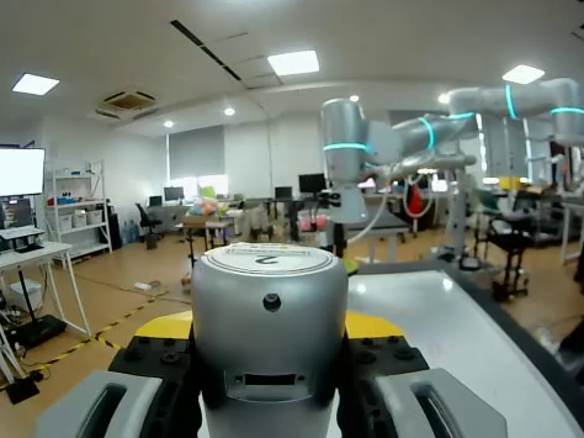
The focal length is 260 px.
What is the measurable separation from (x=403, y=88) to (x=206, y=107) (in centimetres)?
341.9

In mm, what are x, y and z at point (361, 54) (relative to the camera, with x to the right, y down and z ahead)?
(929, -2062, 2771)

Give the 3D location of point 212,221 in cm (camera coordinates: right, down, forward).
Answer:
(-68.0, 2.6, 217.2)

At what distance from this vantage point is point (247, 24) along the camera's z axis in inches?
78.17

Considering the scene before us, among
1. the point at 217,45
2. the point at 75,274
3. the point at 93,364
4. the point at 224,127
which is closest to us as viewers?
the point at 93,364

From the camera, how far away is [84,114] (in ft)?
10.555

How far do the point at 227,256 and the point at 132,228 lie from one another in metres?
5.697

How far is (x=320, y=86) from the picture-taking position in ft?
12.031

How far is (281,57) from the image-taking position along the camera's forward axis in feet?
8.989

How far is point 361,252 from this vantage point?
3.410 m

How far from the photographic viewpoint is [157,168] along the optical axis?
5299 millimetres

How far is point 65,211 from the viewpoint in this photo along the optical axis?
10.394 feet

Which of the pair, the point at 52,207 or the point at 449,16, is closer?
the point at 449,16

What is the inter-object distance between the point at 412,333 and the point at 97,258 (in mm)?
4634

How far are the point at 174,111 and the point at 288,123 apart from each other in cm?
216.3

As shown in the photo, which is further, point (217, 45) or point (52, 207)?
point (52, 207)

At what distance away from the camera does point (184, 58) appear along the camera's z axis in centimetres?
244.2

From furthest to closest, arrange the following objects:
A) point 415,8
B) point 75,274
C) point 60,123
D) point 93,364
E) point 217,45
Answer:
point 60,123, point 75,274, point 217,45, point 415,8, point 93,364

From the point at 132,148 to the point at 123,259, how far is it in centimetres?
253.0

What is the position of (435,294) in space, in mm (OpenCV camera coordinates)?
(359, 191, 564)

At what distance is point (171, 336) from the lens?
3.08 inches

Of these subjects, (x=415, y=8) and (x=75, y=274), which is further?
(x=75, y=274)

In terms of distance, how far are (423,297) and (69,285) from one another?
137.84 inches
